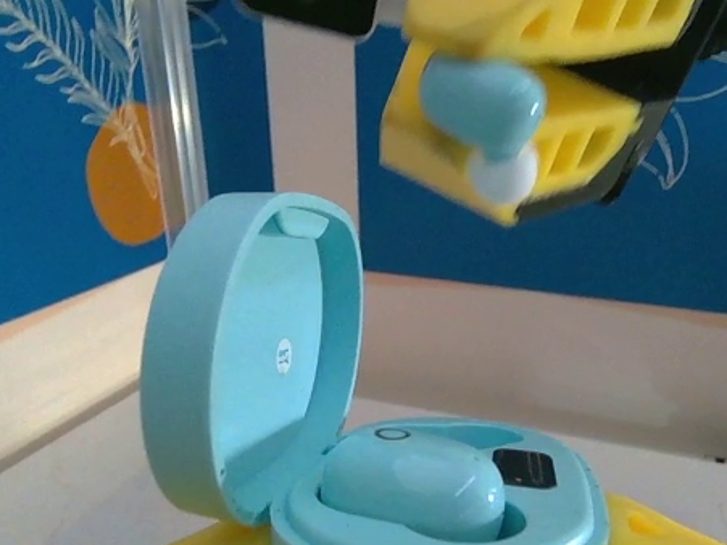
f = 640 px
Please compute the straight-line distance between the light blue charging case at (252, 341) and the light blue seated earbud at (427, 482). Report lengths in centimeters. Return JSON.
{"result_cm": 3.1}
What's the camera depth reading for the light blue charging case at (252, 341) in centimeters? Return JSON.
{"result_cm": 8.2}
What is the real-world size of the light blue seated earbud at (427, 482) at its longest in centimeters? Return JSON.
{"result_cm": 2.1}
